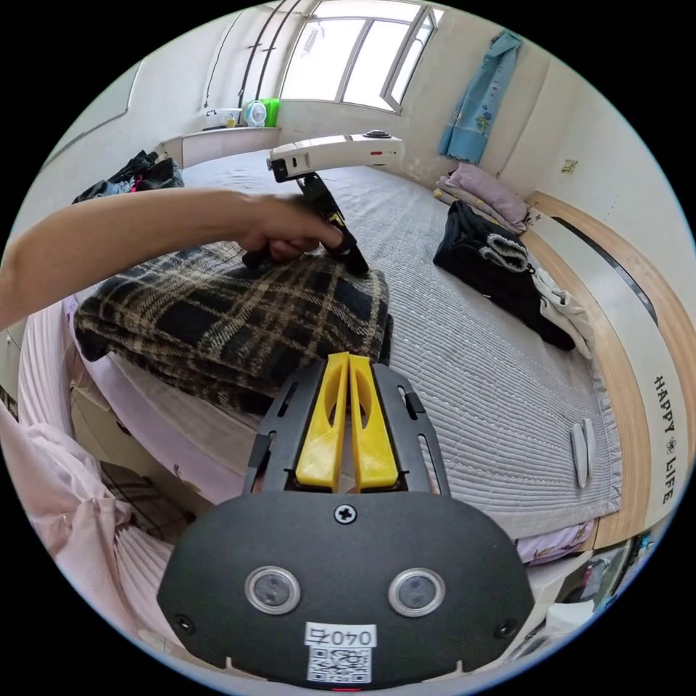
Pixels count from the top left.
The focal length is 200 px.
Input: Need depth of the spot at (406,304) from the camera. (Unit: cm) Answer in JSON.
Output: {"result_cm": 29.6}
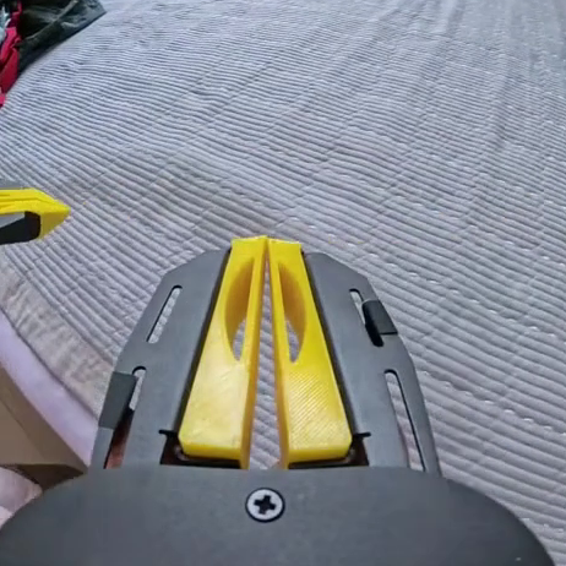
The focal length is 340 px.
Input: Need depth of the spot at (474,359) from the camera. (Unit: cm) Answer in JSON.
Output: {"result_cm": 20.8}
